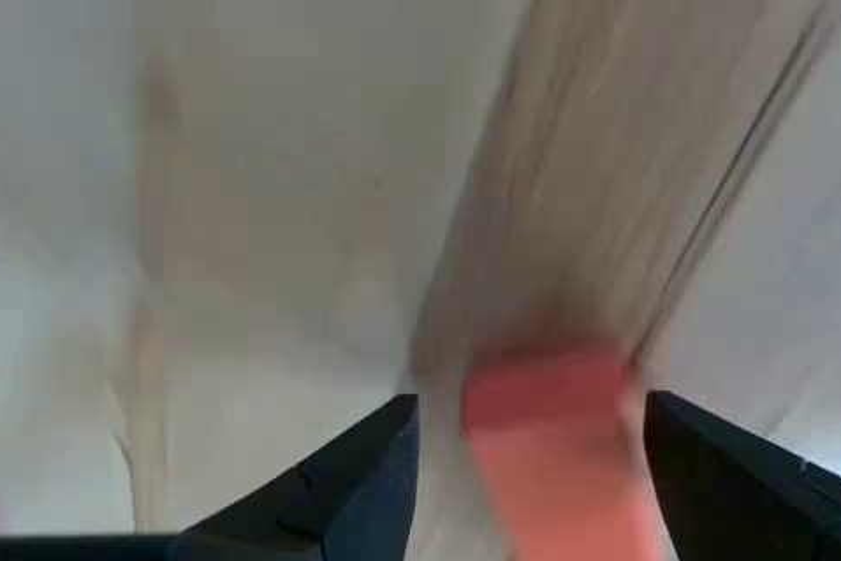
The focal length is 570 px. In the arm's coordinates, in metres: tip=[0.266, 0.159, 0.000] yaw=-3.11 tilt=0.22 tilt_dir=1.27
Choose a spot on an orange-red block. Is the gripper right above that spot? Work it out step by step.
Orange-red block: pixel (558, 472)
Spot straight below the gripper: (540, 415)
Gap right in the image: about 0.004 m
Gap up in the image: about -0.006 m
Image right, in the arm's axes = (cos(yaw), sin(yaw)) = (cos(-3.11), sin(-3.11)) = (-1.000, -0.032)
Image up, in the arm's axes = (-sin(yaw), cos(yaw)) = (0.032, -1.000)
Move = gap right * image right + gap up * image up = 0.004 * (-1.000, -0.032) + (-0.006) * (0.032, -1.000) = (-0.004, 0.006) m
New position = tip + move = (0.266, 0.159) + (-0.004, 0.006) = (0.262, 0.165) m
Distance to move = sqrt((-0.004)^2 + 0.006^2) = 0.007 m
Lined up (within 0.02 m)? 0.007 < 0.02, so yes
